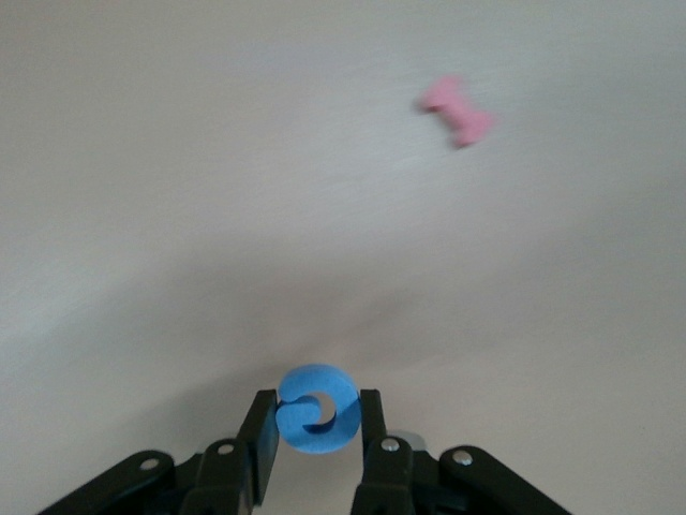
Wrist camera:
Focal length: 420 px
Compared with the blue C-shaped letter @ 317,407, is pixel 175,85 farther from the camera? Yes
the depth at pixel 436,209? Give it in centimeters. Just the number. 19.2
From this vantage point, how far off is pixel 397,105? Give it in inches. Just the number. 7.3
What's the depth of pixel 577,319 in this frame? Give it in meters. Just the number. 0.200
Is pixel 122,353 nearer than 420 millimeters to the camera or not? Yes
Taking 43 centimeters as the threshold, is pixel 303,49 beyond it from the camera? No
